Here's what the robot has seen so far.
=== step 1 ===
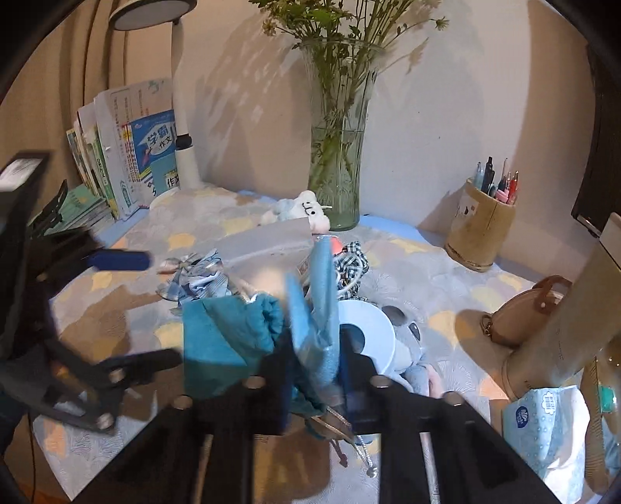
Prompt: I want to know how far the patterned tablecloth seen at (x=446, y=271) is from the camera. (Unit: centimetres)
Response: 29.1

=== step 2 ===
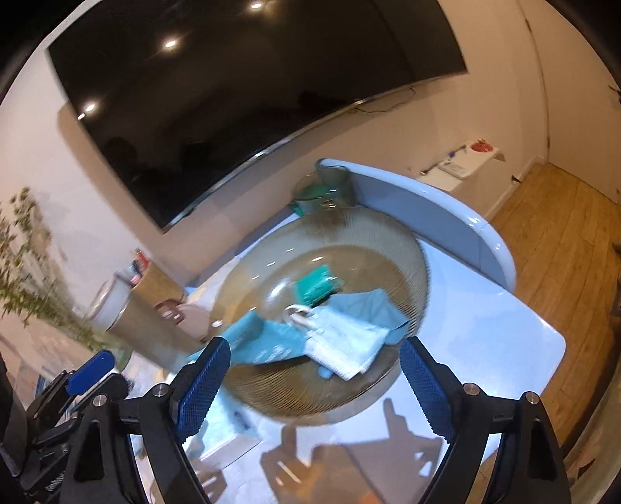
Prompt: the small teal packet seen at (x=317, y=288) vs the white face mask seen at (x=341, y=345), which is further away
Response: small teal packet

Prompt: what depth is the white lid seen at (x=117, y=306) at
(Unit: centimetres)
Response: 20.1

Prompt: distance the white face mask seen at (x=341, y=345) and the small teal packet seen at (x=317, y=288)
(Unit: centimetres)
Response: 9.7

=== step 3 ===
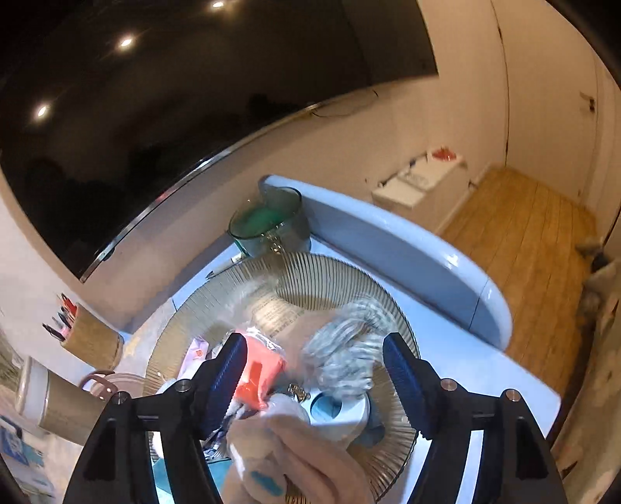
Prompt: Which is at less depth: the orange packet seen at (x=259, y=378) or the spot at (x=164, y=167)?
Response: orange packet seen at (x=259, y=378)

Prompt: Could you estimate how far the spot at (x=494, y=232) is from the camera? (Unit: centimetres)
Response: 112.4

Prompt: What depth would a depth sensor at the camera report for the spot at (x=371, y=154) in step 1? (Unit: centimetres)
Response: 35.0

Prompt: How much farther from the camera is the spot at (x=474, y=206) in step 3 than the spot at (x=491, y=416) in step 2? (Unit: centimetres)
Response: 124.0

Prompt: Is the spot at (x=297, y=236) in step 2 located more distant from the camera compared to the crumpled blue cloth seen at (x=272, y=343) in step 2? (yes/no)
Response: yes

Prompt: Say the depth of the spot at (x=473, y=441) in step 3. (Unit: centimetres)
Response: 13.7

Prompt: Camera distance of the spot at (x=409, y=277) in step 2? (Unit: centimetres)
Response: 27.0

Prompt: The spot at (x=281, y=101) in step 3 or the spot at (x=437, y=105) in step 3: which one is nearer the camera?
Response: spot at (x=281, y=101) in step 3

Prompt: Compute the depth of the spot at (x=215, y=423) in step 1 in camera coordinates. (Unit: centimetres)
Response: 6.1

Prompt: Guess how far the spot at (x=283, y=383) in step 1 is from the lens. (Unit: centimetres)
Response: 7.8

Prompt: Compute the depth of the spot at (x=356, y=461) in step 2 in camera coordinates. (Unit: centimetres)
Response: 17.3

